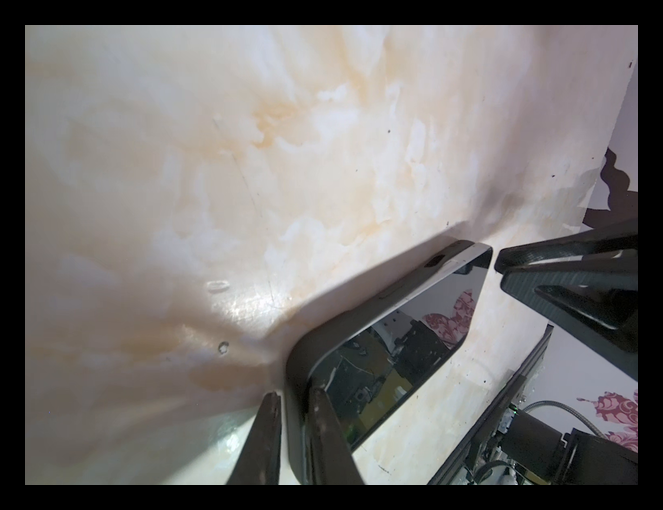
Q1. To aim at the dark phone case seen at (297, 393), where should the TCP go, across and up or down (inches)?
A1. right 0.1 and up 0.2

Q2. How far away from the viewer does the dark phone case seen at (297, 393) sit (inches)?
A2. 3.7

